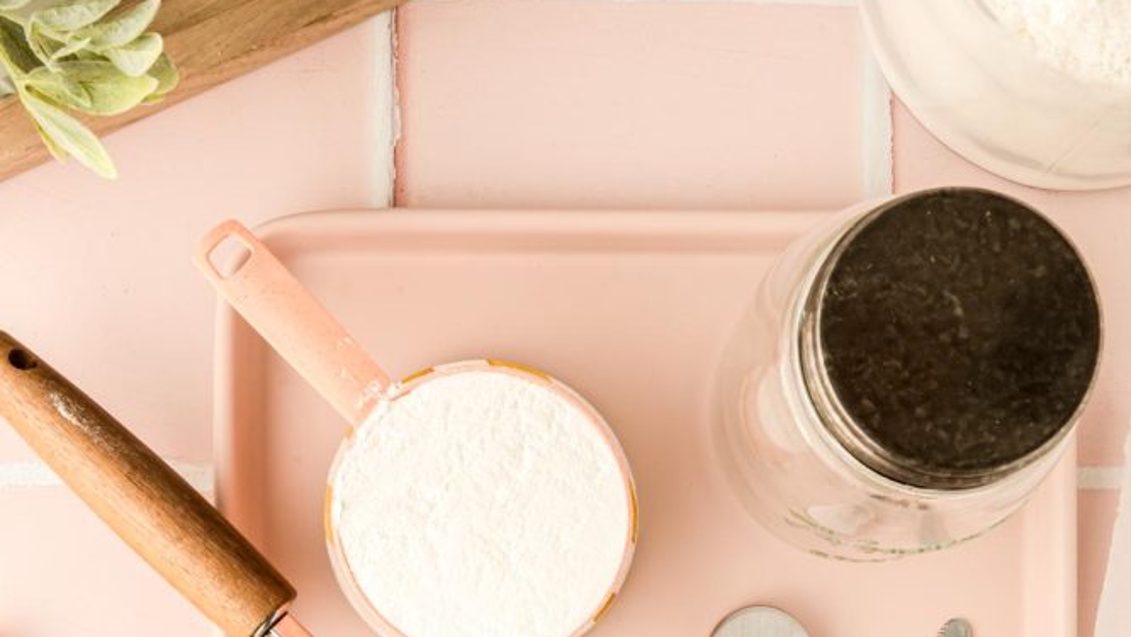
the measuring cup camera distance: 70.6 centimetres.
point (483, 571) camera distance: 71.5 centimetres.
point (749, 148) camera distance: 76.3 centimetres.
point (455, 304) camera distance: 75.4 centimetres.
